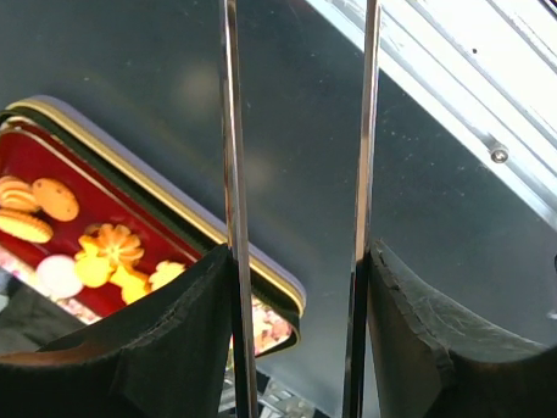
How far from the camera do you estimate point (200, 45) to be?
32.4 centimetres

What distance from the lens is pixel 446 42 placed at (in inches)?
10.46

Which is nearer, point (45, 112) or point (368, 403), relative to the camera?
point (45, 112)

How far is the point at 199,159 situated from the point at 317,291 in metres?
0.170

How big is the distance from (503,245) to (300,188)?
15.9 cm

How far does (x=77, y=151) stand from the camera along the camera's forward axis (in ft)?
1.257

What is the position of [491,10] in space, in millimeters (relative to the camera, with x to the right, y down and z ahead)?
(115, -107, 247)

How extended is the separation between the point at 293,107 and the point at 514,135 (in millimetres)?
146

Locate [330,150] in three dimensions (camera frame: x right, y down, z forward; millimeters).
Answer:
(38, -42, 344)

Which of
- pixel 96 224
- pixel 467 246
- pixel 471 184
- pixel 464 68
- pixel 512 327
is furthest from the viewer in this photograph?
pixel 96 224

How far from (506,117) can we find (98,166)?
0.984 ft

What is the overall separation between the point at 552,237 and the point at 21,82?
0.433m

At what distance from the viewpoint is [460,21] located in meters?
0.256

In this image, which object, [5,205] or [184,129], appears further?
[5,205]

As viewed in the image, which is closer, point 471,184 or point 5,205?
point 471,184

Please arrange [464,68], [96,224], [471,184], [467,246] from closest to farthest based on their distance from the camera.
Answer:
[464,68], [471,184], [467,246], [96,224]

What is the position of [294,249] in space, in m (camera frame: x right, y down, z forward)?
(0.015, 0.035, 0.430)

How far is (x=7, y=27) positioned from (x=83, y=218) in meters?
0.163

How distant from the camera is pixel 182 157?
403 millimetres

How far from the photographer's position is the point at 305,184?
374 mm

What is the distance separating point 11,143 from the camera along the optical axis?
39.9cm

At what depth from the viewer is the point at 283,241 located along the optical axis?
1.406 ft

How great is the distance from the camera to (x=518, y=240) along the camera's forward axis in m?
0.337
